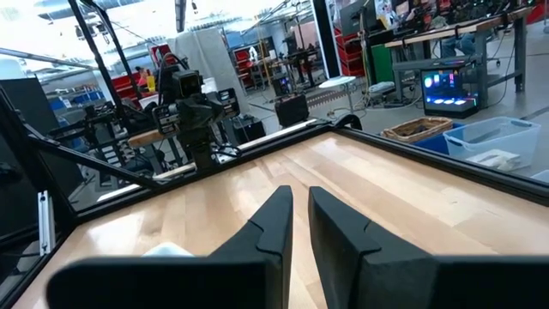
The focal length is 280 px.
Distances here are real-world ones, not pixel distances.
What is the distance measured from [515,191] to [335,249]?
39.6cm

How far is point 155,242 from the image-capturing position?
472 millimetres

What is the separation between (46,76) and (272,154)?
4.371 meters

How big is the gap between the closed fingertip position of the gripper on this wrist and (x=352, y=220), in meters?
0.036

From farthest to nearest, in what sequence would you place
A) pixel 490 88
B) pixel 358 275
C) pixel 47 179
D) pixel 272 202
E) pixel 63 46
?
pixel 63 46 → pixel 490 88 → pixel 47 179 → pixel 272 202 → pixel 358 275

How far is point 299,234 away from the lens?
0.390m

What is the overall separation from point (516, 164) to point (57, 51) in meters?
5.021

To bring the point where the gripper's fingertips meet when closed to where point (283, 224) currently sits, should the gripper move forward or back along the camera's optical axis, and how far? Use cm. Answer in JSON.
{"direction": "back", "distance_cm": 3.6}

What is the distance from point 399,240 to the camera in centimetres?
6.4

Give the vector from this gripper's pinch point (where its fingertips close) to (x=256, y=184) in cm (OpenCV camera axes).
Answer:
(-4.7, 4.6, 47.1)

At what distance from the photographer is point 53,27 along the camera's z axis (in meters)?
3.591

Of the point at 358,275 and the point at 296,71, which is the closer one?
the point at 358,275

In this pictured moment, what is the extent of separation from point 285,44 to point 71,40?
3098 mm

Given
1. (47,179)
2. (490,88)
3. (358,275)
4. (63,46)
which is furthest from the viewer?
(63,46)

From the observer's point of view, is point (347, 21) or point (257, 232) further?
point (347, 21)

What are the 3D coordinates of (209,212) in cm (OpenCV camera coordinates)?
(-11.9, 11.0, 52.0)

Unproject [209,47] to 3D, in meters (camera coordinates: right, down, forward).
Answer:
(-0.415, -0.689, 1.810)

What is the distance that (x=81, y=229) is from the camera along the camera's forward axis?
608 mm

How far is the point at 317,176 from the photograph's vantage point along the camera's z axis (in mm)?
543

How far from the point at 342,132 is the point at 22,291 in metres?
0.712

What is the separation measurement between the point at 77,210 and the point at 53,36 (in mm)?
4124

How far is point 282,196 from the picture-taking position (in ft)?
0.304

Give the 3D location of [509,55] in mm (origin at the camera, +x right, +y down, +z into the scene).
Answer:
(2793, -1163, 3275)

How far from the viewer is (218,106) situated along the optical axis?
550 mm

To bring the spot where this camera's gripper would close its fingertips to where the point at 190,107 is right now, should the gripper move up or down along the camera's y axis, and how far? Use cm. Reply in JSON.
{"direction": "up", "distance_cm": 10.6}

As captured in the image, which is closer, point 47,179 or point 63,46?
point 47,179

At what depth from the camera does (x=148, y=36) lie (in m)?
3.839
